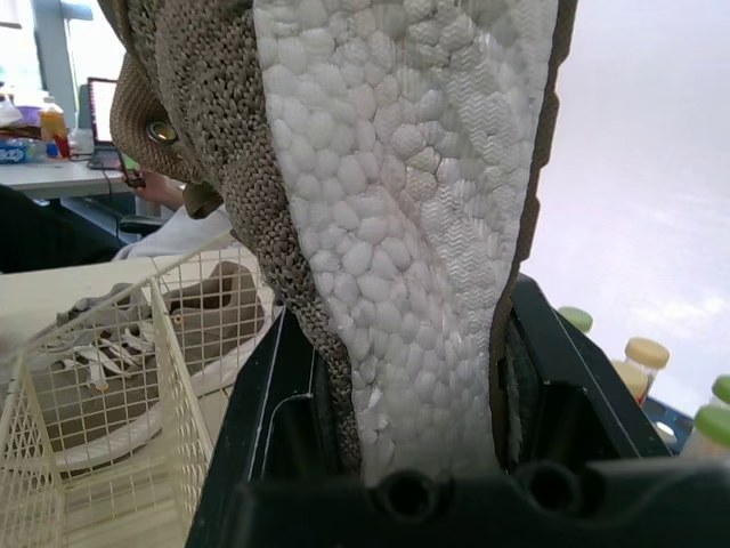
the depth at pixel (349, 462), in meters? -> Pixel (349, 462) appears at a camera distance of 0.068 m.
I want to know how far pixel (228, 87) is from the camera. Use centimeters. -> The depth of pixel (228, 87) is 6.0 cm.
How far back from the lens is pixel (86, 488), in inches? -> Pixel (86, 488) lies at roughly 13.3 in from the camera.
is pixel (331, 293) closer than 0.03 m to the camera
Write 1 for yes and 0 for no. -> 0
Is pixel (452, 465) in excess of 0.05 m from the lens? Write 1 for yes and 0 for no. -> 1
